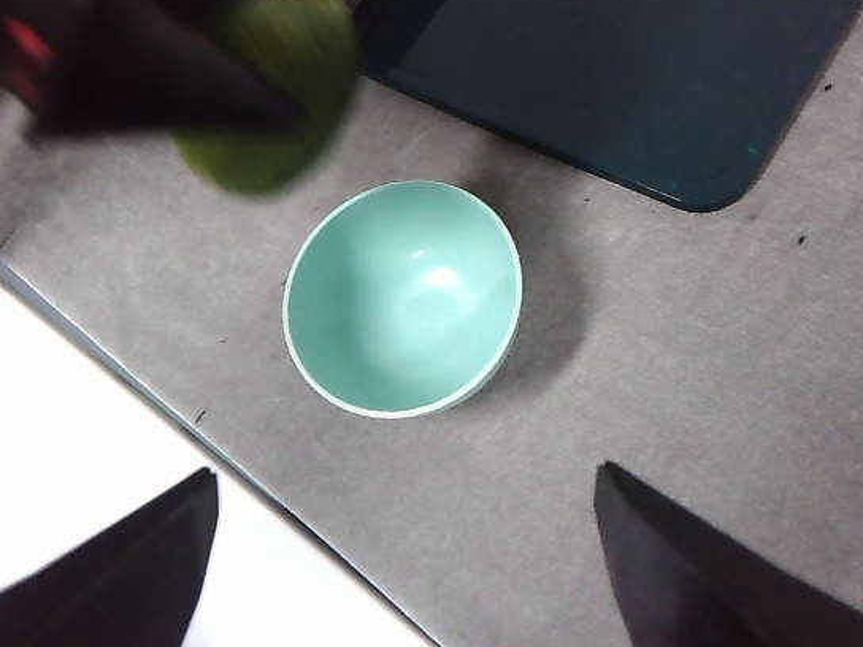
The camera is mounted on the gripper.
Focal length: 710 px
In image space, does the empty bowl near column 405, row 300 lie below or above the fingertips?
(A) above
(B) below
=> (A)
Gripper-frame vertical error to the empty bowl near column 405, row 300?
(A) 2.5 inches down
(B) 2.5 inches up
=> (A)
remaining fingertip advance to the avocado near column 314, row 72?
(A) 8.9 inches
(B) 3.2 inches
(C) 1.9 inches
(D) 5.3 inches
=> (D)
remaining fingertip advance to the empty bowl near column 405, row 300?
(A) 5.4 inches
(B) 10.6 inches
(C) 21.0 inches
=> (B)
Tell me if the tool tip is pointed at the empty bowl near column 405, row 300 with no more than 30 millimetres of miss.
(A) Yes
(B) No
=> (B)
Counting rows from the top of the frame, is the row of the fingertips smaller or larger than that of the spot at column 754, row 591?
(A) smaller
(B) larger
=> (A)
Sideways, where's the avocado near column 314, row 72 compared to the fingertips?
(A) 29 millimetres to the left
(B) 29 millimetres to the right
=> (A)
